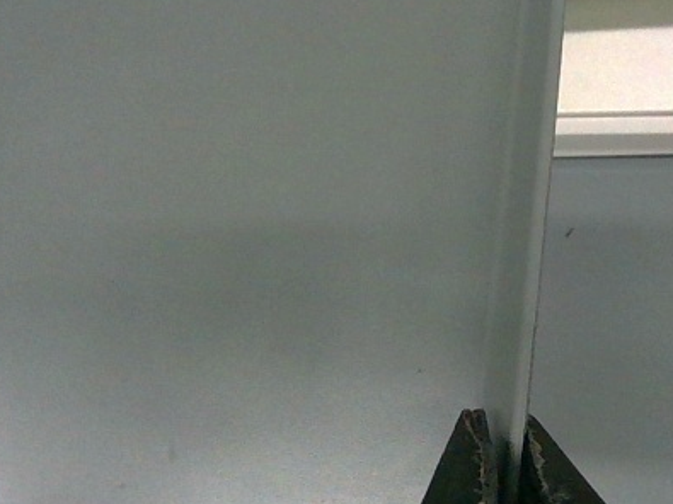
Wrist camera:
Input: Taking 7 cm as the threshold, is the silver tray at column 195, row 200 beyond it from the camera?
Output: Yes.
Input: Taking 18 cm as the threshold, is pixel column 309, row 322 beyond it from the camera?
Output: No.
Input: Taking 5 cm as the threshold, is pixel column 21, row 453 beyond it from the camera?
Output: Yes.
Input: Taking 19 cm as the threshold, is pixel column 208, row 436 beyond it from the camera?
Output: No.
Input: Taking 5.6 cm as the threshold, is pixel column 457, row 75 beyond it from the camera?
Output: Yes.
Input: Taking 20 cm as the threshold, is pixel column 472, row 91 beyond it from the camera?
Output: No.
